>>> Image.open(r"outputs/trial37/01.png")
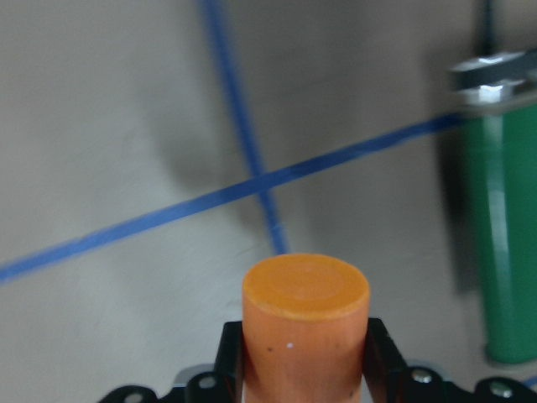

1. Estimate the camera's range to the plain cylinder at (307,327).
12.4 cm
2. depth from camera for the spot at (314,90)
24.5 cm
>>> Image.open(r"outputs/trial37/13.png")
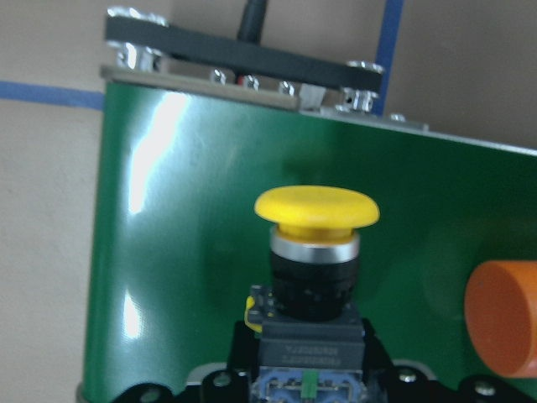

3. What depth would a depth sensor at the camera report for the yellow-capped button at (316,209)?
12.4 cm
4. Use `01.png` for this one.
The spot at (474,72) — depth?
18.6 cm
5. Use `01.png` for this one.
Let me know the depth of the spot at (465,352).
31.0 cm
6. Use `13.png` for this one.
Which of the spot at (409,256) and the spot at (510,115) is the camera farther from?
the spot at (510,115)
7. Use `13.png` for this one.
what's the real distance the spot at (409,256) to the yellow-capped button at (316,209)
7.1 cm
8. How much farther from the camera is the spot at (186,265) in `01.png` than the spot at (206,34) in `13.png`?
10.6 cm
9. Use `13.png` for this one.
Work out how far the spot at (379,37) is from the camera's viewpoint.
22.0 cm
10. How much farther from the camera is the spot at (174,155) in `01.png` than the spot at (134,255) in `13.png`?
8.0 cm
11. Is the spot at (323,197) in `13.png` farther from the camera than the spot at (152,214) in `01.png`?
no
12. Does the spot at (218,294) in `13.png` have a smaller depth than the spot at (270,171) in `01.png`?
yes
